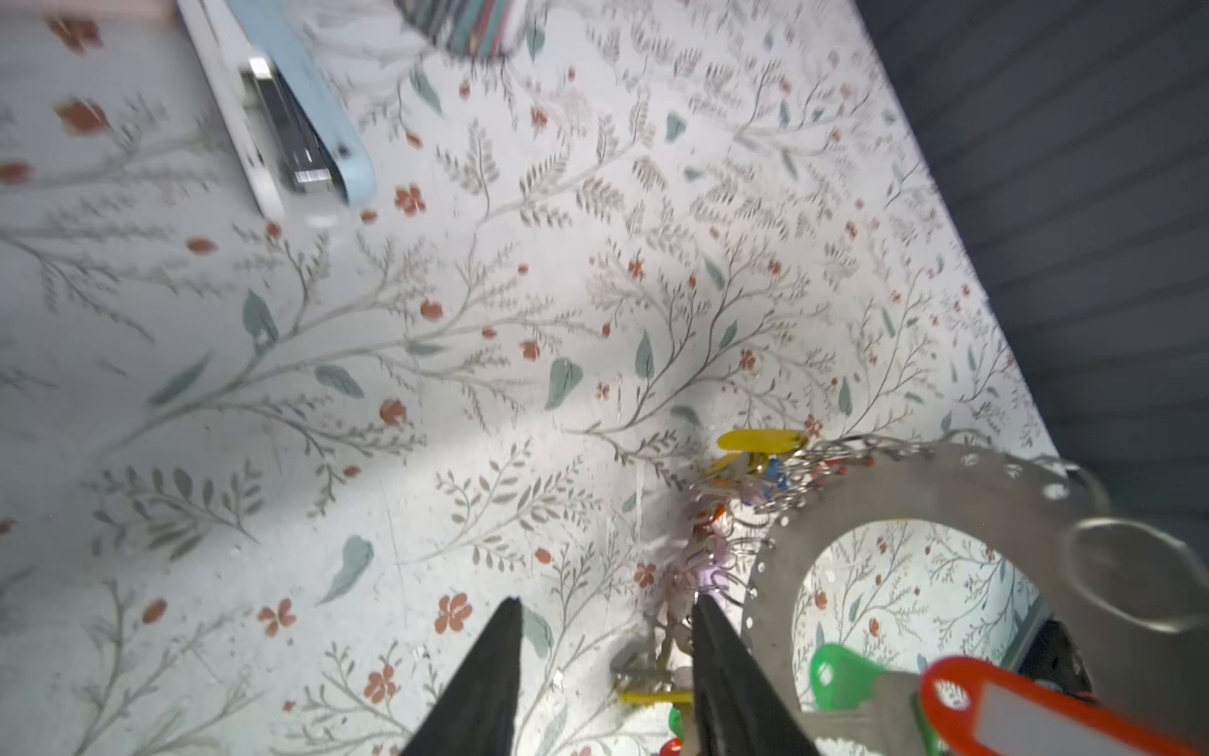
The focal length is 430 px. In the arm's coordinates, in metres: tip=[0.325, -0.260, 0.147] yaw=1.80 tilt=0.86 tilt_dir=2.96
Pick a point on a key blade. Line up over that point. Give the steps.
Key blade: pixel (658, 696)
Going straight down, the gripper lands at: (486, 569)
Error right in the image ≈ 0.088 m
Error up in the image ≈ -0.059 m
Image right, in the arm's axes = (cos(yaw), sin(yaw)) = (cos(1.80), sin(1.80)) = (-0.227, 0.974)
Image up, in the arm's axes = (-sin(yaw), cos(yaw)) = (-0.974, -0.227)
Move = error right · image right + error up · image up = 0.088 · (-0.227, 0.974) + (-0.059) · (-0.974, -0.227) = (0.037, 0.099) m
Goal = tip + move = (0.325, -0.260) + (0.037, 0.099) = (0.362, -0.161) m
Distance to move = √(0.037² + 0.099²) = 0.106 m
Lined up before moving (within 0.02 m)? 0.106 ≥ 0.02, so no
